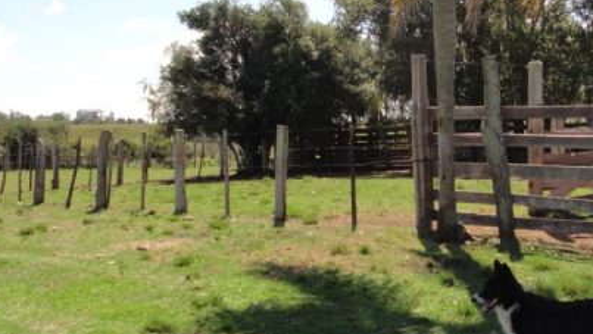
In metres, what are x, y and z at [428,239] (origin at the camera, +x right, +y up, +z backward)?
(2.19, -1.19, -11.98)

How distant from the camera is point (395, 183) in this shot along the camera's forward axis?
23.6m

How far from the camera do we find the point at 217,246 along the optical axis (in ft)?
39.4

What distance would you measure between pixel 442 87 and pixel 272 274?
4.28 m

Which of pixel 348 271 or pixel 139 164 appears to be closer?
pixel 348 271

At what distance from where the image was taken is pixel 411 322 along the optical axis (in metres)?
7.33

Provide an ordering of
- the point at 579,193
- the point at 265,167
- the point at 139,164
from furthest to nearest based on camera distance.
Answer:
the point at 139,164 → the point at 265,167 → the point at 579,193

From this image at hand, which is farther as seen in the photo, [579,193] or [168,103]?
[168,103]

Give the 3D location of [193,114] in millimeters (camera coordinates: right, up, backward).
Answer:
(-4880, 2504, -33313)

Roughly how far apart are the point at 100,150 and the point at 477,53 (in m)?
20.9

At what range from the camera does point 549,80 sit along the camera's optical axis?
1386 inches

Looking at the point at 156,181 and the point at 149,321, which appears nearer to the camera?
the point at 149,321

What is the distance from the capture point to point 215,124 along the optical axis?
109ft

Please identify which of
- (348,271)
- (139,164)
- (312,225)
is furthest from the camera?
(139,164)

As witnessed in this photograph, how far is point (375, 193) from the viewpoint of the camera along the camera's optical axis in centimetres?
2011

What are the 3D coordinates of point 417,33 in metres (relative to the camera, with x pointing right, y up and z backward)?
(5.63, 6.28, -33.42)

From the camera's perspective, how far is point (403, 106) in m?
37.9

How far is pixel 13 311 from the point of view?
27.4 ft

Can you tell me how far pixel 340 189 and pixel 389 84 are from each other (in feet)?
44.5

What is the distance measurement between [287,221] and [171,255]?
3810 mm

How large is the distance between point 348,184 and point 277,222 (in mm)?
9750

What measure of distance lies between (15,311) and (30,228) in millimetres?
7025

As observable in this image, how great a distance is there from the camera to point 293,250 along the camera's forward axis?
11.4 metres
